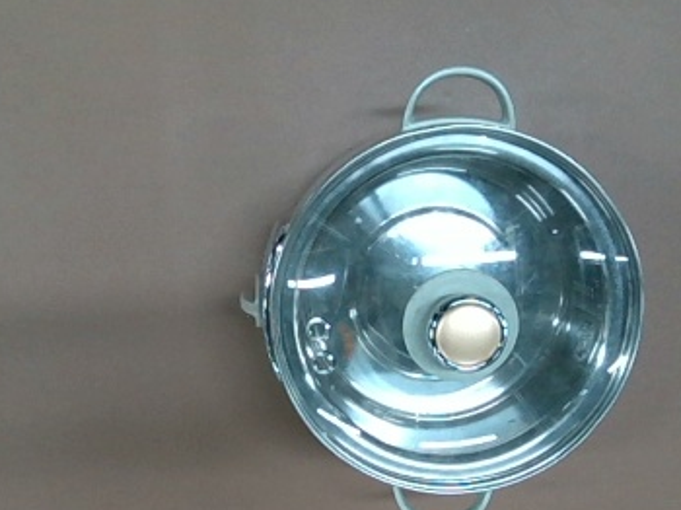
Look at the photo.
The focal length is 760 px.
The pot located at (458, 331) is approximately 24.1 centimetres in width.
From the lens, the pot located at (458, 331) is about 43.8 centimetres away.
